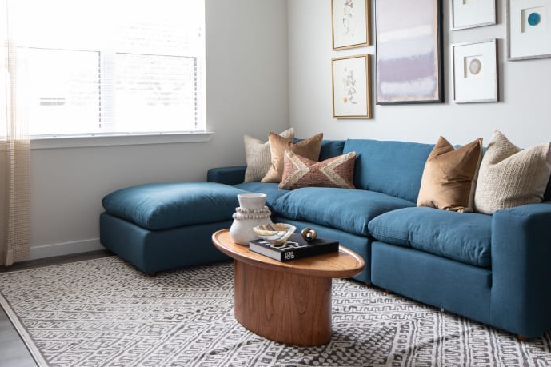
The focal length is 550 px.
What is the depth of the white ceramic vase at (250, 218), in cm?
273.8
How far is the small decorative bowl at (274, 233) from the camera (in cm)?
267.0
